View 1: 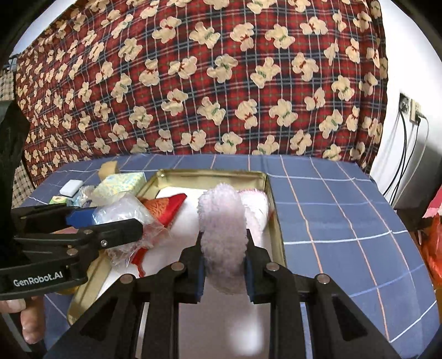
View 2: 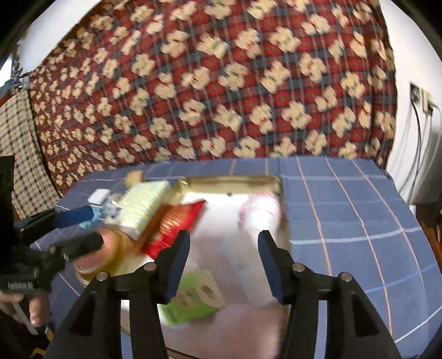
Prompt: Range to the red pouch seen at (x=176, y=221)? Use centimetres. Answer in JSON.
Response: {"result_cm": 24.1}

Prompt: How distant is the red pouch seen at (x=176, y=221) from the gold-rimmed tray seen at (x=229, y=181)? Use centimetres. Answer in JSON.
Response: {"result_cm": 13.0}

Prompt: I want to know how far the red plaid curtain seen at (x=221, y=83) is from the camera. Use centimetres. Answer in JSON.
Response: {"result_cm": 36.8}

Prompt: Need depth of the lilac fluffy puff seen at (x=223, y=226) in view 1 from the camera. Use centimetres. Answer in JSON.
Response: {"result_cm": 9.5}

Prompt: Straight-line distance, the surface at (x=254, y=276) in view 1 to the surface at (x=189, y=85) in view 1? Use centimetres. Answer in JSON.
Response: {"result_cm": 42.5}

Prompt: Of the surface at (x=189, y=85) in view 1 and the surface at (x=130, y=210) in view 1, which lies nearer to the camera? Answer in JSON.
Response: {"result": "surface at (x=130, y=210) in view 1"}

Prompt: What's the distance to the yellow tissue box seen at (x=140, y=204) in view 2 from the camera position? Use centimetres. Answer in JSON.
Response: {"result_cm": 27.1}

